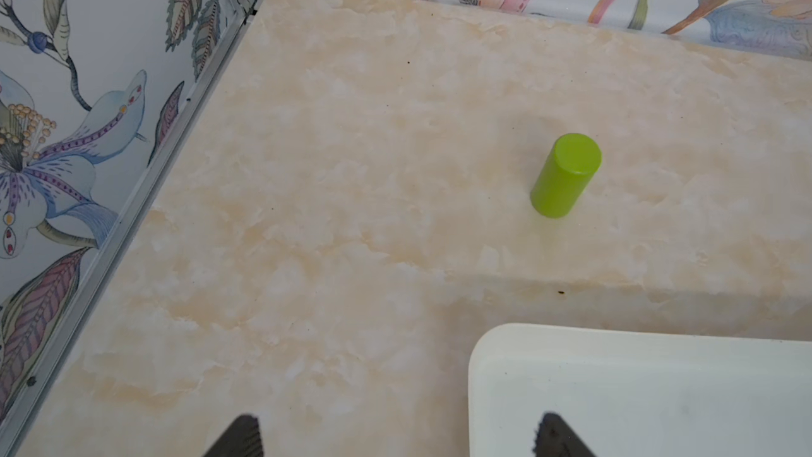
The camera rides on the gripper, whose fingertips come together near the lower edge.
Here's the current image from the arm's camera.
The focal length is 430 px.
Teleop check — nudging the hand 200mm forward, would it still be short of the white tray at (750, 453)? no
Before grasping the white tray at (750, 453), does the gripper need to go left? no
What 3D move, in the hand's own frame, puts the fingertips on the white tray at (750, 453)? right 195mm; down 137mm; forward 88mm
